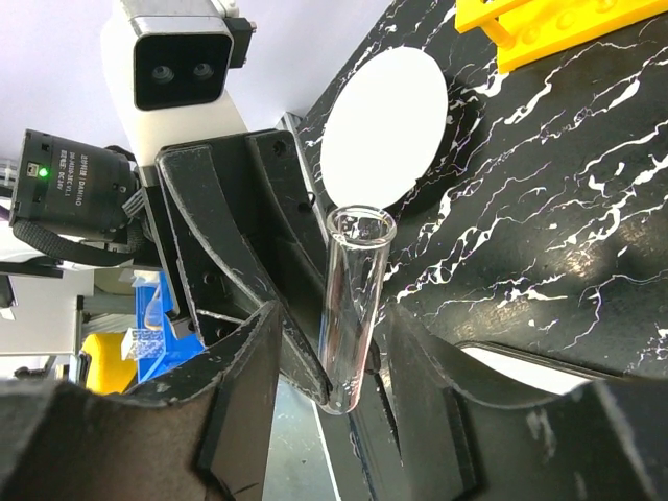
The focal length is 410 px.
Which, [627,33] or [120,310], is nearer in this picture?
[627,33]

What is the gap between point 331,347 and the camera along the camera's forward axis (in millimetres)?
153

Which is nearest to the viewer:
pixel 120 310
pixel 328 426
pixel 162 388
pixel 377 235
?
pixel 162 388

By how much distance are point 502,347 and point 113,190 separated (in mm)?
345

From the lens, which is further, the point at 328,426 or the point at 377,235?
the point at 328,426

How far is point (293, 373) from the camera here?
16.8 cm

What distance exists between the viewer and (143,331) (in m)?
0.86

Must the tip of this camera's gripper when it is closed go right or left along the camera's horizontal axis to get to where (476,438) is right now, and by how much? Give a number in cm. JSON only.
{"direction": "right", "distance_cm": 1.9}

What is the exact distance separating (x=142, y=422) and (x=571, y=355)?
0.38m

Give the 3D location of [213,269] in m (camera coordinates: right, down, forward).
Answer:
(-0.060, 0.007, 0.196)

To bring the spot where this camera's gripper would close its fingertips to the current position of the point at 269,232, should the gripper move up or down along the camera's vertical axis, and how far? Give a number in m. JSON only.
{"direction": "up", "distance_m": 0.031}

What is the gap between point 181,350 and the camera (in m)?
0.84

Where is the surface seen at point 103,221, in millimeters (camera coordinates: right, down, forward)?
(-136, -19, 235)

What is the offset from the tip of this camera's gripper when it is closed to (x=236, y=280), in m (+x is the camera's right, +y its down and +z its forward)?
(-0.040, -0.009, 0.020)

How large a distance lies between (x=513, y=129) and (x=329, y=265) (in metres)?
0.36

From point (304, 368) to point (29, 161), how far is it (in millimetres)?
178

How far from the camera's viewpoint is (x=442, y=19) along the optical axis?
50.2 cm

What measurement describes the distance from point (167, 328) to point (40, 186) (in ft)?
2.24

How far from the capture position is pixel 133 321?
2.30 m

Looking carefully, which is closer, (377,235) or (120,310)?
(377,235)

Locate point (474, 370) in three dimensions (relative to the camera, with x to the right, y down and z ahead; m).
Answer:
(0.028, 0.023, 0.083)

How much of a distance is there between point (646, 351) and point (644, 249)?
0.255 ft

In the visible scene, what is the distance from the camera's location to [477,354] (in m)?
0.39

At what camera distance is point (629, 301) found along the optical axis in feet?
1.05

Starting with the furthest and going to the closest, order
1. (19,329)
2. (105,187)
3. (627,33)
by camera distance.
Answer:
1. (19,329)
2. (627,33)
3. (105,187)

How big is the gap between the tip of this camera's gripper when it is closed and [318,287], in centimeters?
3.2

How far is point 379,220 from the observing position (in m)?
0.13
